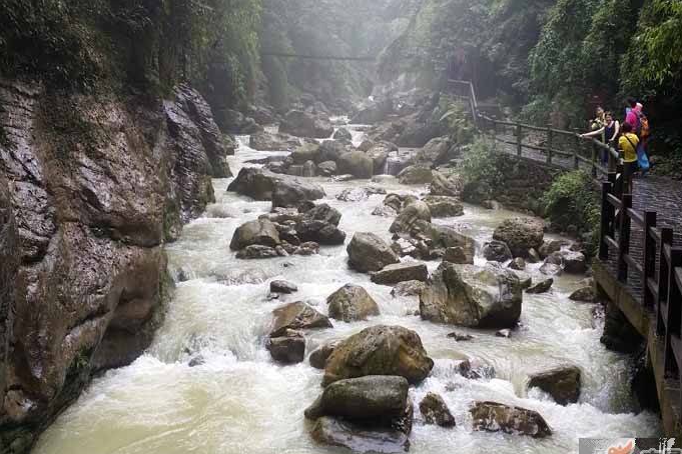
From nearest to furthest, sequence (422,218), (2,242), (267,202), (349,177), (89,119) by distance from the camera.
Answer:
(2,242), (89,119), (422,218), (267,202), (349,177)

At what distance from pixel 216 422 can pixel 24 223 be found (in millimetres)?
3251

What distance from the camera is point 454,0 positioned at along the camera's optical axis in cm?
2938

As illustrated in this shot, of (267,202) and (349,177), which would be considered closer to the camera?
(267,202)

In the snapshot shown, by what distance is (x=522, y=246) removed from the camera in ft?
43.8

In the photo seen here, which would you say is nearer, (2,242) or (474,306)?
(2,242)

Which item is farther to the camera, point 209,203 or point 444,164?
point 444,164

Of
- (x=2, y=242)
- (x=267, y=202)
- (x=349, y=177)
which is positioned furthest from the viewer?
(x=349, y=177)

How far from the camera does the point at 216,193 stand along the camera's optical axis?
741 inches

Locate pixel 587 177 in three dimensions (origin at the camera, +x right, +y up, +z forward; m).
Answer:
(5.59, 1.13, 14.28)

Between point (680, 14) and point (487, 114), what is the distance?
58.1 ft

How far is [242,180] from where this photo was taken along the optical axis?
1863 cm

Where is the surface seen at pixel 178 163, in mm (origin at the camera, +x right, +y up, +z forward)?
(-4490, 1760, 17030)

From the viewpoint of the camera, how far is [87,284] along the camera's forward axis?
7.91 m

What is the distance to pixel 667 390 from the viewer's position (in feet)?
16.9

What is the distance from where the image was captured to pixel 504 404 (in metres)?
7.50

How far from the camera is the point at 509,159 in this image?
718 inches

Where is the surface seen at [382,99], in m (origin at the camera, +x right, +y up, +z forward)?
(2.55, 7.97, 38.66)

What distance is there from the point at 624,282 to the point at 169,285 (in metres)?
7.42

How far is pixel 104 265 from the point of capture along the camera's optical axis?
8.37 meters

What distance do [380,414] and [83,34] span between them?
7.25 meters

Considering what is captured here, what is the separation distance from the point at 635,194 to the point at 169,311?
8555 millimetres

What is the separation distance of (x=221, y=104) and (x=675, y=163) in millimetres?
20818
